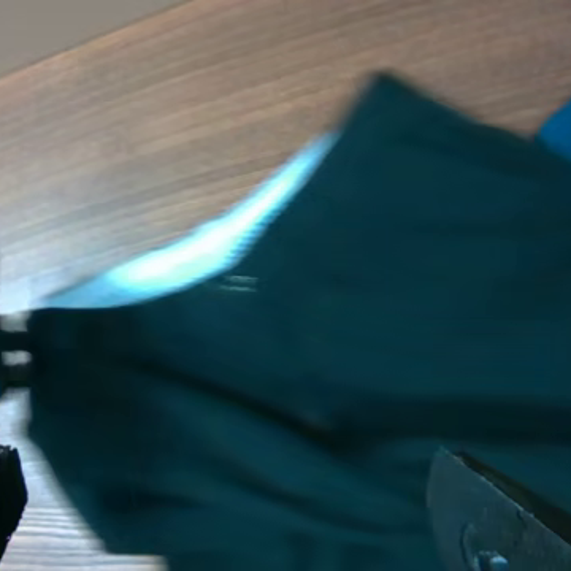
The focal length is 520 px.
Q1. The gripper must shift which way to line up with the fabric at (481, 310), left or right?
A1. right

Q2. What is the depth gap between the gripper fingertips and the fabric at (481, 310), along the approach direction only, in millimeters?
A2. about 253 mm

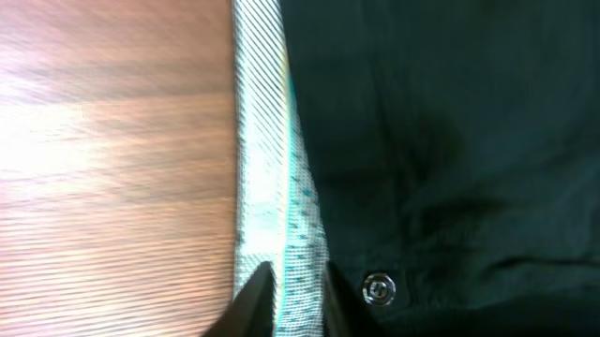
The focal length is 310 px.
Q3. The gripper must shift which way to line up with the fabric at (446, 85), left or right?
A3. right

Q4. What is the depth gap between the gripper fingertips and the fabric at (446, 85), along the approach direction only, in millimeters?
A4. about 75 mm

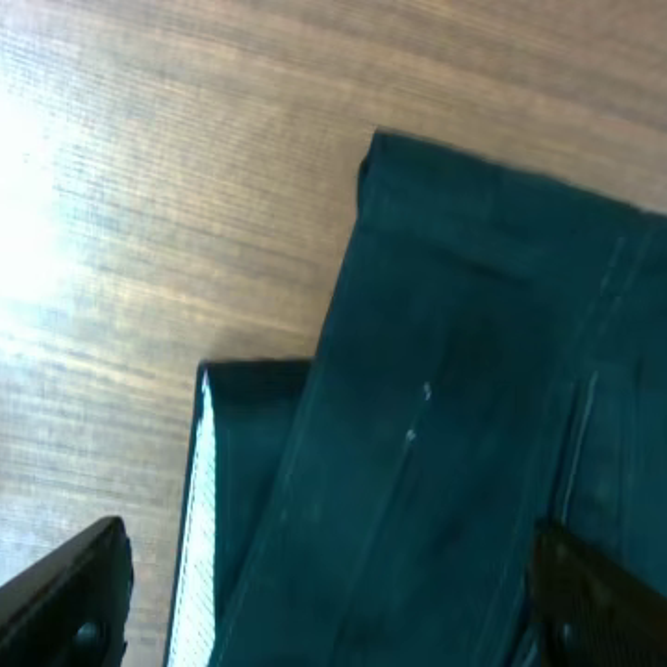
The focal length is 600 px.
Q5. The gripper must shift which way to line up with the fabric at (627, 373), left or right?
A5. right

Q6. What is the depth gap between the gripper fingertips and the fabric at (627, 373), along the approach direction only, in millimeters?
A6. about 117 mm

